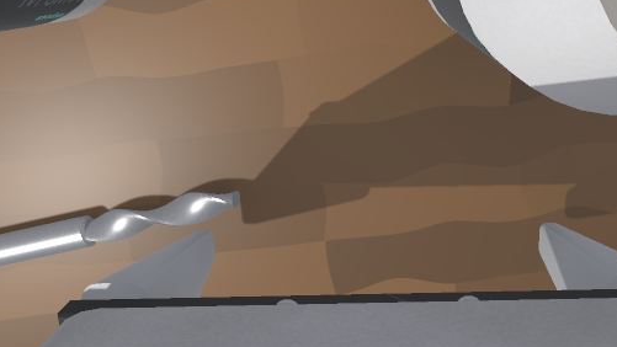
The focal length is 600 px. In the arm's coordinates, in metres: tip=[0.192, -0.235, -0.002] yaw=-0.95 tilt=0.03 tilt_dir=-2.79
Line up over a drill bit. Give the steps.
Drill bit: pixel (97, 229)
Spot straight below the gripper: (376, 220)
Offset right in the image: about -0.081 m
Offset up in the image: about 0.002 m
Image right, in the arm's axes = (cos(yaw), sin(yaw)) = (cos(-0.95), sin(-0.95)) = (0.582, -0.813)
Image up, in the arm's axes = (-sin(yaw), cos(yaw)) = (0.813, 0.582)
Move = offset right * image right + offset up * image up = -0.081 * (0.582, -0.813) + 0.002 * (0.813, 0.582) = (-0.046, 0.067) m
Target = tip + move = (0.192, -0.235) + (-0.046, 0.067) = (0.146, -0.168) m
Distance to move = sqrt((-0.046)^2 + 0.067^2) = 0.081 m
Lined up to begin with (within 0.02 m)? 0.081 >= 0.02, so no
